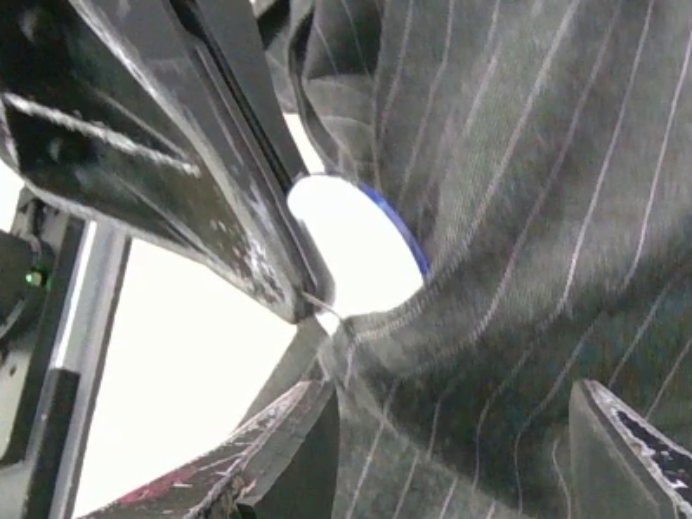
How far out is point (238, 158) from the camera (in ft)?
0.509

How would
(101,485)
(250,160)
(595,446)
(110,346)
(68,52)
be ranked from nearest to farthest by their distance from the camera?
(595,446)
(250,160)
(68,52)
(101,485)
(110,346)

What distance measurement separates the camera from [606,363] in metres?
0.168

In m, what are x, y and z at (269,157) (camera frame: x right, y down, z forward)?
(-0.015, -0.021, 0.159)

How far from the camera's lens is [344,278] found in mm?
164

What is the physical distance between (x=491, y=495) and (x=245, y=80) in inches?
4.55

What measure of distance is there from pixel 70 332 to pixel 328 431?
0.320 m

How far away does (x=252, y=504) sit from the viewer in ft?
0.298

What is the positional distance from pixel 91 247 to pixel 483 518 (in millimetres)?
328

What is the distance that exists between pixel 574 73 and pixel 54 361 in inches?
13.22

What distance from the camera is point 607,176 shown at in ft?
0.563

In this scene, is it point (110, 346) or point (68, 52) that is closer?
point (68, 52)

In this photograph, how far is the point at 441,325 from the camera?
0.580 ft

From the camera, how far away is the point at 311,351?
0.276 metres

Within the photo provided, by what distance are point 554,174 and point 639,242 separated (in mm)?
26

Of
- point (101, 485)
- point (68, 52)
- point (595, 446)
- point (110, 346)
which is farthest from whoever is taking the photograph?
point (110, 346)

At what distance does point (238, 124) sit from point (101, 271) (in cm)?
30.6

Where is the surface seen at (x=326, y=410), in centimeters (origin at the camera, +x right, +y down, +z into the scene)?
(-0.3, 2.7, 13.5)

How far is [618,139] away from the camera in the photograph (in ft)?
0.570

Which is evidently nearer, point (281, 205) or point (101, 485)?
point (281, 205)

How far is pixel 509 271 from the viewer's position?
0.173 meters

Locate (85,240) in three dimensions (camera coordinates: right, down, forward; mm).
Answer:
(-146, -10, 459)
